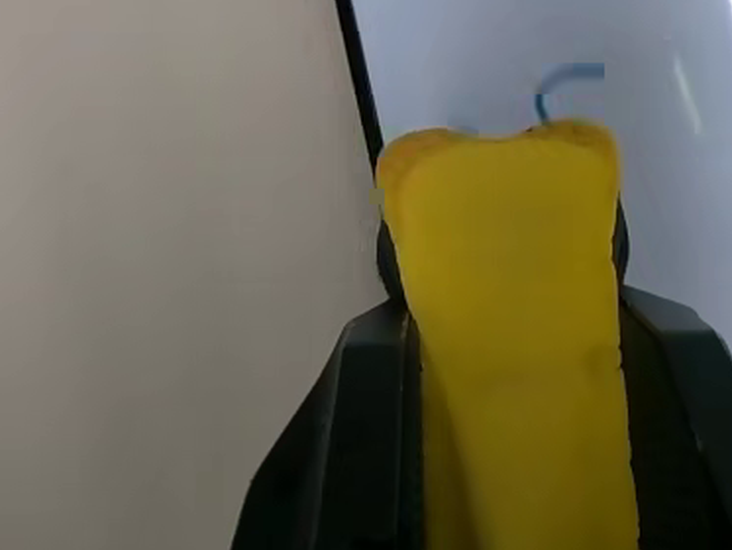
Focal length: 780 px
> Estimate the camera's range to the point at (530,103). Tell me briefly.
Close to 19.0 cm.
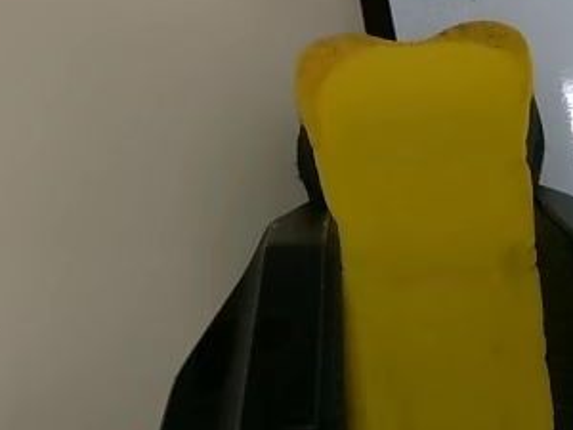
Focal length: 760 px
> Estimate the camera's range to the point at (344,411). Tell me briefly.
Close to 8.0 cm.
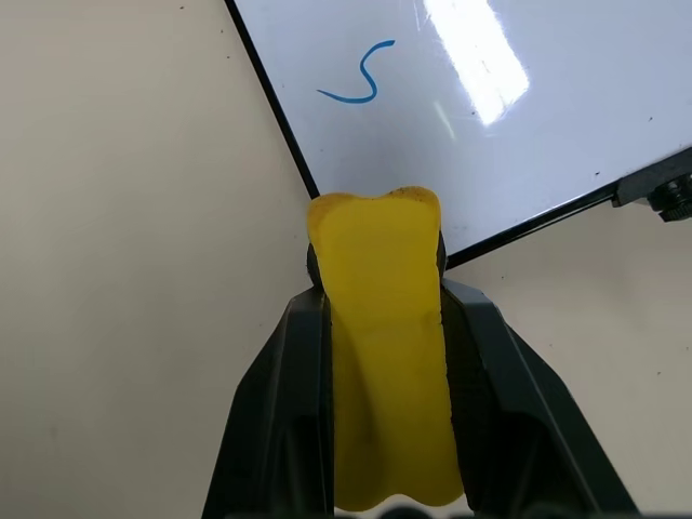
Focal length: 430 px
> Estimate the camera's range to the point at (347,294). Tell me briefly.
Close to 8.5 cm.
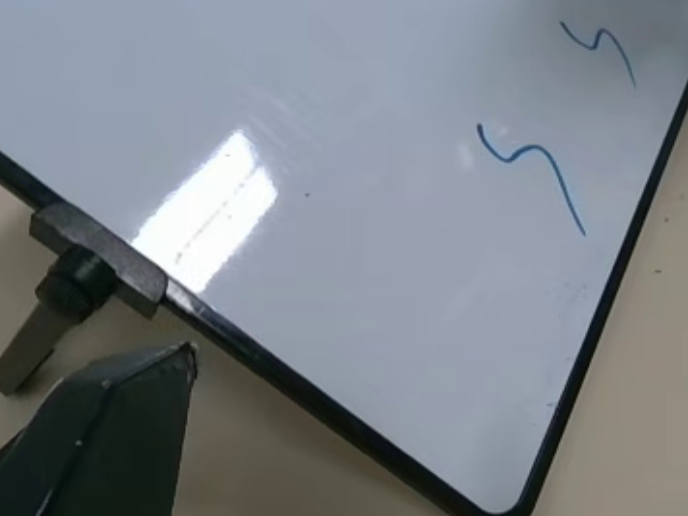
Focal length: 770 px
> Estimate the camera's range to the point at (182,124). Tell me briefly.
Close to 19.2 cm.
